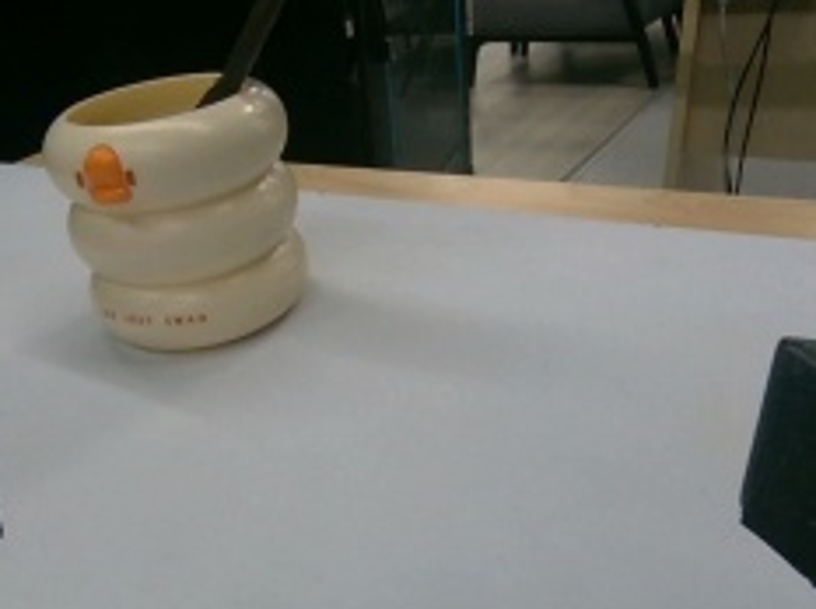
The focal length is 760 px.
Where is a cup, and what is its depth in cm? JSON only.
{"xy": [176, 211], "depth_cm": 30.2}
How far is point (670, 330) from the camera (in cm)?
29.9
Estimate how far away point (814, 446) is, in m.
0.083
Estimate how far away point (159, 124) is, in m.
0.289
